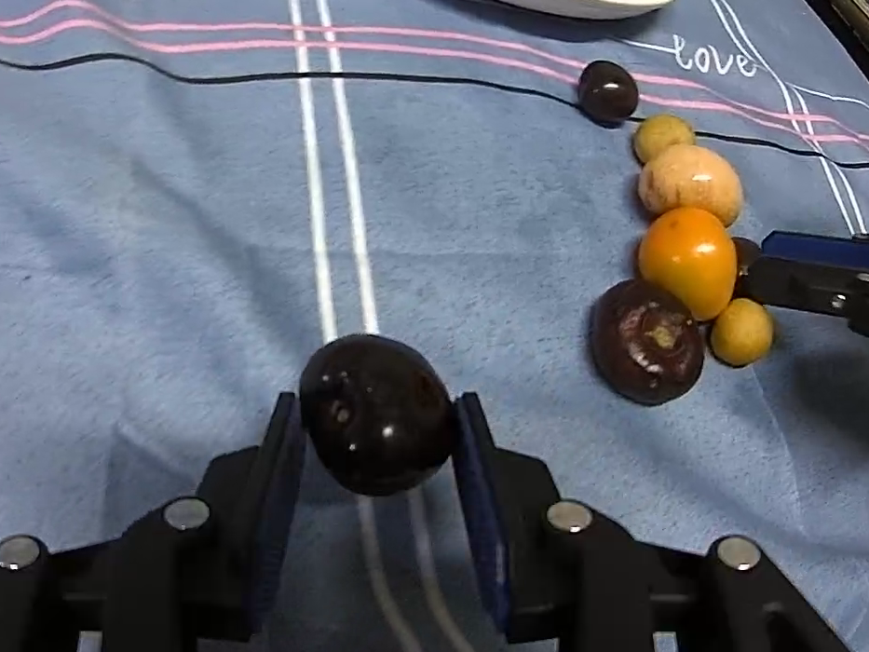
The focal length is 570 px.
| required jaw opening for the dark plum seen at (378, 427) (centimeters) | 3.0 |
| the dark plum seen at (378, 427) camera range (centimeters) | 10.7 |
